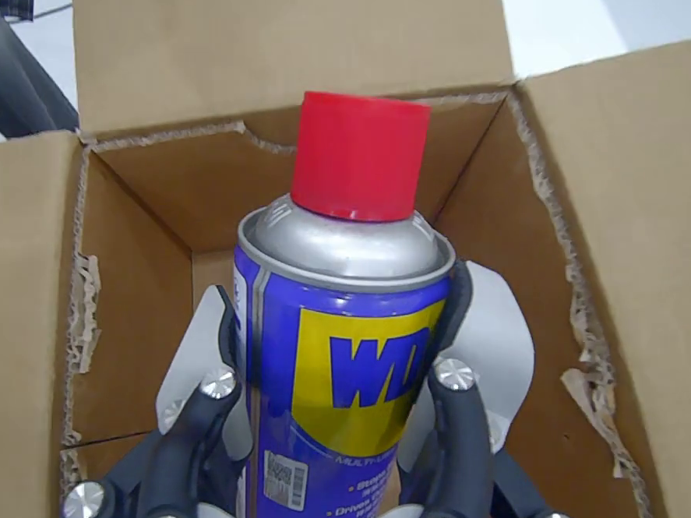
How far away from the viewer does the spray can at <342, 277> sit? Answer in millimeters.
85 millimeters or so.
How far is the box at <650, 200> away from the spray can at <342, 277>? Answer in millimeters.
Roughly 155 millimeters in a straight line.
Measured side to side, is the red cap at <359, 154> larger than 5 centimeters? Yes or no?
No.
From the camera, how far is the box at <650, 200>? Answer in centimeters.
That's 14.9 centimeters.
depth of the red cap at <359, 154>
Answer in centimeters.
Around 8.6 centimeters.
